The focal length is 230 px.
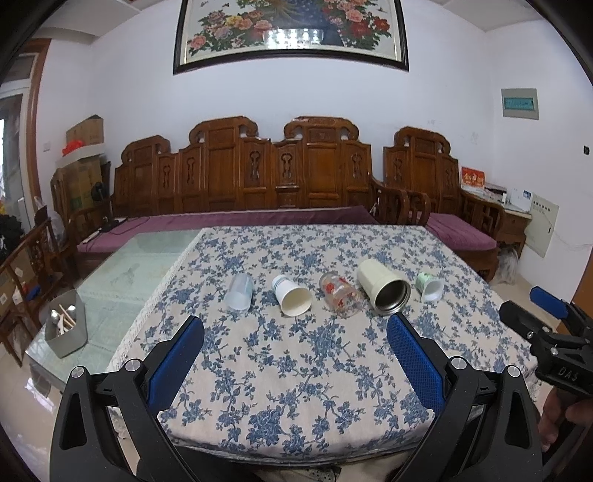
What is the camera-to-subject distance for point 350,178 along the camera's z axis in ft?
4.932

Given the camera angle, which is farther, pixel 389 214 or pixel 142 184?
pixel 142 184

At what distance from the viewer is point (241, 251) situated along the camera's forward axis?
738 mm

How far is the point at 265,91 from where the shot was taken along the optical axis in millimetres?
1315

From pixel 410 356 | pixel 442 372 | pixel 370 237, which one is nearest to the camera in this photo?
pixel 442 372

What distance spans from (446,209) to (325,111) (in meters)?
1.204

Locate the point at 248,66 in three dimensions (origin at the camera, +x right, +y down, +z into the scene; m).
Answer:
(-0.351, -1.349, 1.220)

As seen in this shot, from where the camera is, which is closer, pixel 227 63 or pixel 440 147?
pixel 227 63

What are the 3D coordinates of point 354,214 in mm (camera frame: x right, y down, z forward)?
(367, -241, 1405)

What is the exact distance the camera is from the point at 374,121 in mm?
1403

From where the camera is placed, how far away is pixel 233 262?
2.207 feet

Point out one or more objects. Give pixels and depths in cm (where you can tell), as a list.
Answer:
- table [148, 267]: 64.8 cm
- cream steel-lined tumbler [384, 286]
- white paper cup [291, 295]: 45.5 cm
- floral tablecloth [297, 371]: 34.9 cm
- clear plastic cup [240, 292]
- carved wooden sofa [259, 178]: 150.4 cm

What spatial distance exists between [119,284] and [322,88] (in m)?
1.652

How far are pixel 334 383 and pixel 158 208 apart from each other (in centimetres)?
176.9

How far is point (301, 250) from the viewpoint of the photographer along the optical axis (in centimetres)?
74.3

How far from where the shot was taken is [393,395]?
11.45 inches

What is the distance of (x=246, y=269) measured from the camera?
63.9cm

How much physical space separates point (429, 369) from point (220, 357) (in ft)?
1.248
